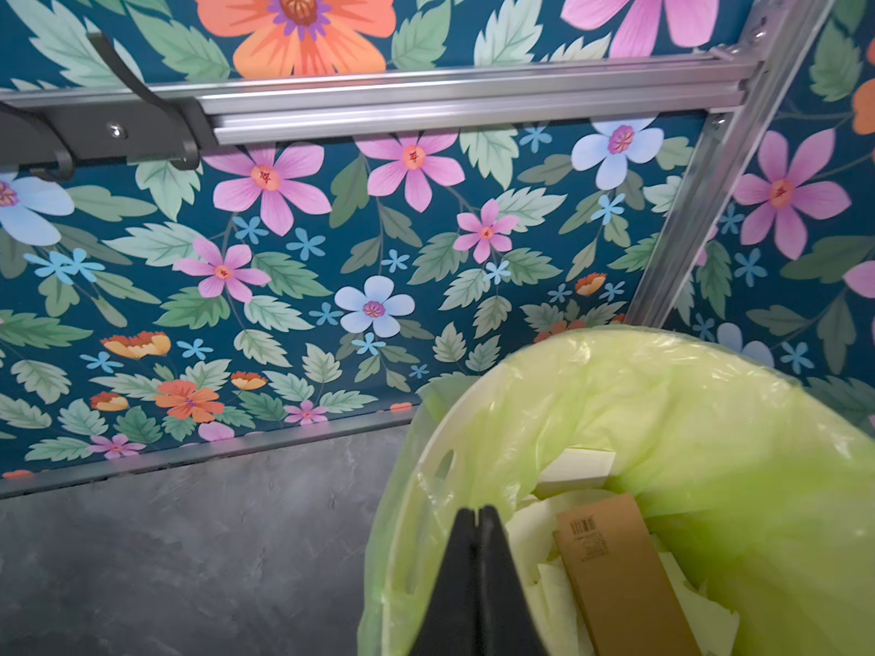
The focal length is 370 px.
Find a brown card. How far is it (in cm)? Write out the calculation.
Position in the image: (619, 579)
Endpoints: (579, 605), (664, 570)
Apparent size = √((664 − 579)² + (605 − 570)²) = 92 px
Physical size ≈ 7.1 cm
Depth = focal length × physical size ÷ apparent size = 370 × 7.1 ÷ 92 = 28.6 cm
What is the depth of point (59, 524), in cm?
45.0
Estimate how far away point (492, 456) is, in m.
0.229
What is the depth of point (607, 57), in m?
0.274
